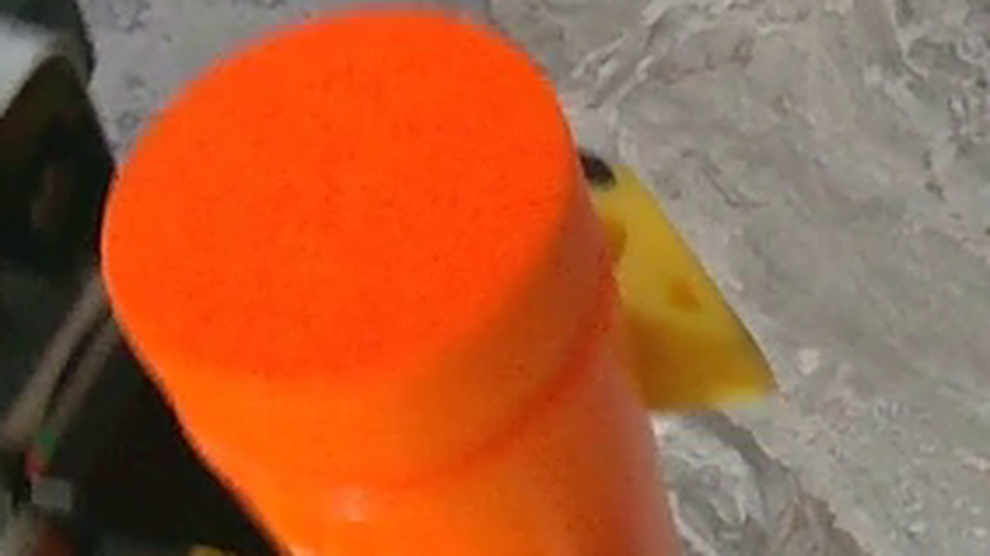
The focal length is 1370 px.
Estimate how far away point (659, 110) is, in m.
0.66
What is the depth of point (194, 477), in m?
0.20
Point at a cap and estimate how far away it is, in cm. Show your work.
Pixel: (355, 208)
Endpoints: (144, 359), (576, 143)
Span in the image = sqrt((576 - 144)**2 + (359 - 143)**2) = 483 px
Physical span ~ 4.7 cm
Distance = focal length * physical span / span in the image = 1370 * 4.7 / 483 = 13.3 cm
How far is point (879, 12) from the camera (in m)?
0.59
